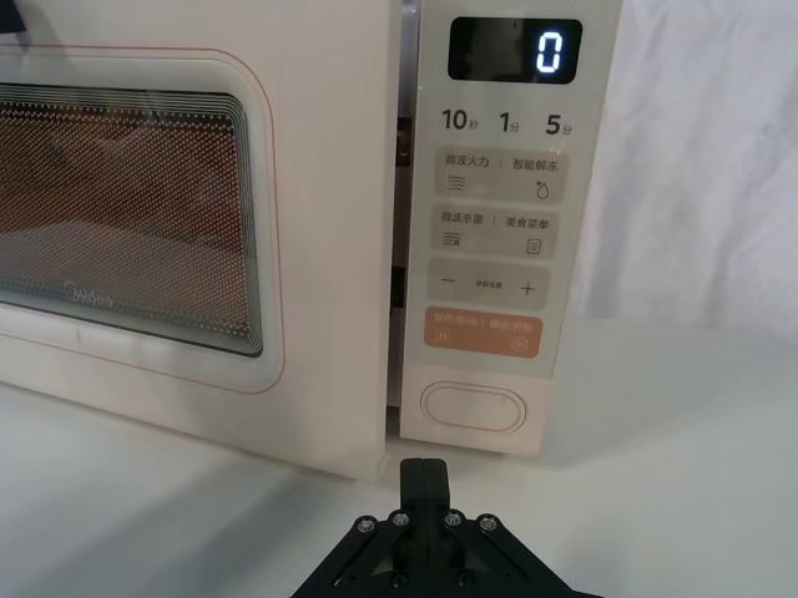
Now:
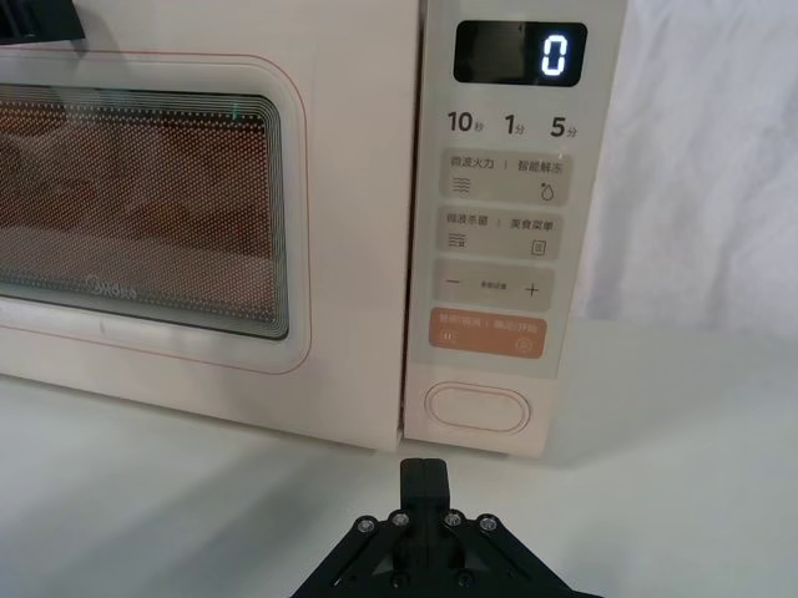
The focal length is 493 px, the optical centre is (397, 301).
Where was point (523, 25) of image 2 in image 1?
[518, 22]
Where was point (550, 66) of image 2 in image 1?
[545, 63]
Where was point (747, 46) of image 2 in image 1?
[745, 44]
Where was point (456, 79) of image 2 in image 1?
[451, 76]
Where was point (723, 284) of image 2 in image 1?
[721, 283]
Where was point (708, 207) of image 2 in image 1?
[706, 205]
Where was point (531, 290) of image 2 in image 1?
[527, 289]
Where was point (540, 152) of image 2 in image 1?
[535, 150]
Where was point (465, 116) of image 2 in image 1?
[460, 114]
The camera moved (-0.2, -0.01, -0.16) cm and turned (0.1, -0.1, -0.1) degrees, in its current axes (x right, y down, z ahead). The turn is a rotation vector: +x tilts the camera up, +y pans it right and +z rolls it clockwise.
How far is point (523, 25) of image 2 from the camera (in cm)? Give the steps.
In image 1: (518, 22)
Lens distortion: small
With the camera's turn undone = (518, 22) rotated by (-0.1, 0.1, 0.1) degrees = (519, 23)
Shift in x = 519 − 523 = -4 px, too small to triangulate
Depth by eye ≈ 19.7 cm
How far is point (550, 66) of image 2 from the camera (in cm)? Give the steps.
In image 1: (545, 63)
Lens distortion: small
With the camera's turn undone = (545, 63) rotated by (-0.1, 0.1, 0.1) degrees = (546, 64)
Shift in x = 546 − 550 = -4 px, too small to triangulate
Depth by eye ≈ 20.0 cm
